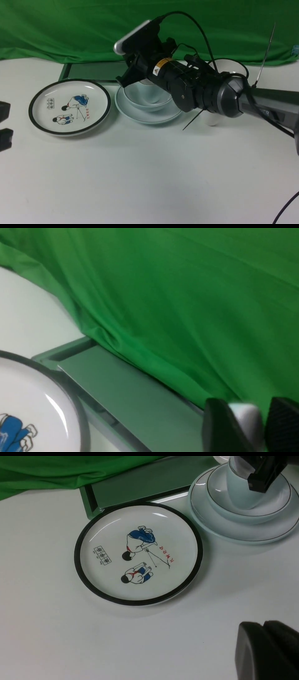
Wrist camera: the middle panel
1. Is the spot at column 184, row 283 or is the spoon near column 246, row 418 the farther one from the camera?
spot at column 184, row 283
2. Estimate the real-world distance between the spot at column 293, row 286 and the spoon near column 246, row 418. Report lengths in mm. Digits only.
187
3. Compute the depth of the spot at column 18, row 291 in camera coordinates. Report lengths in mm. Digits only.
400
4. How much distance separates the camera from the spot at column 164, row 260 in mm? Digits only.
318
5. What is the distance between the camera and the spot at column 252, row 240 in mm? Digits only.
265
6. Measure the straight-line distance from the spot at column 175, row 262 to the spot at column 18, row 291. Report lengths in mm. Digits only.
232
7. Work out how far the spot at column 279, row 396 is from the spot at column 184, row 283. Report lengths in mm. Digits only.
154
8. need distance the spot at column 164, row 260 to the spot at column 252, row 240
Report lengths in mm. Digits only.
94
